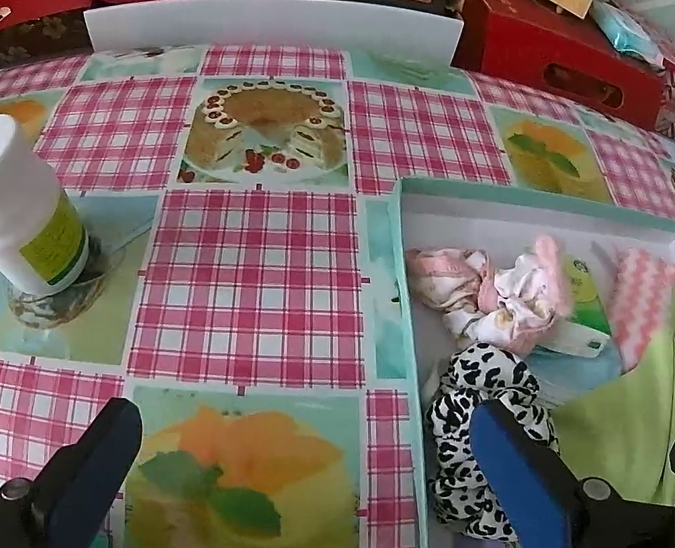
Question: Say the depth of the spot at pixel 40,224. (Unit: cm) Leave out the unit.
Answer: 16.0

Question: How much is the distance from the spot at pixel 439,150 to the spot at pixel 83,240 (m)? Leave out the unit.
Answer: 0.250

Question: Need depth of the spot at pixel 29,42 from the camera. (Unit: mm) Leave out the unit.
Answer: 419

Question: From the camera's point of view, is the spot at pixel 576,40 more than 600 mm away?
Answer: nope

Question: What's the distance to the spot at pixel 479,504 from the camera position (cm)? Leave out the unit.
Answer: 15.0

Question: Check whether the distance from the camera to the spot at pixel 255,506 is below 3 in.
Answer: nope

